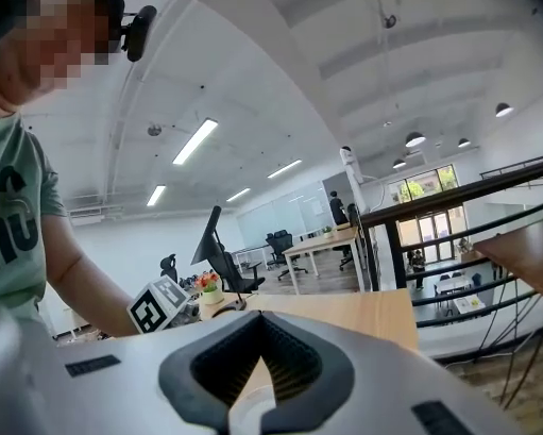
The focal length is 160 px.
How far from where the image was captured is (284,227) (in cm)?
606.6

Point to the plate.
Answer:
[245,417]

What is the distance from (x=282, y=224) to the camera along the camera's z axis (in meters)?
6.110

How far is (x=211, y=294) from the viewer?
2.793 feet

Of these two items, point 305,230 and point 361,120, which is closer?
point 361,120

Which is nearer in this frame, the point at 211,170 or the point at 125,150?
the point at 125,150

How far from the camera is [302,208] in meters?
5.776

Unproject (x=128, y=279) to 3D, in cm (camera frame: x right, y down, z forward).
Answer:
(-432.7, 175.7, 359.1)

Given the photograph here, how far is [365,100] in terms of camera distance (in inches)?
128.62

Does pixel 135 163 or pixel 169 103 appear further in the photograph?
pixel 135 163

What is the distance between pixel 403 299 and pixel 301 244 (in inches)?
87.16

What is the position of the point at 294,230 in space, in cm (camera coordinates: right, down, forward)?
(86.6, 46.4, 588.5)

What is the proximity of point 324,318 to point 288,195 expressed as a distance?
5.733 m

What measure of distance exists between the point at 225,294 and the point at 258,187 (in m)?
5.932

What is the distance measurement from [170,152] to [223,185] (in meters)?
3.394

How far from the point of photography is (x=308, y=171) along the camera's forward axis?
5690 mm

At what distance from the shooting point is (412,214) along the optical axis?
2.382 feet

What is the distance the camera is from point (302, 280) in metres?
2.985
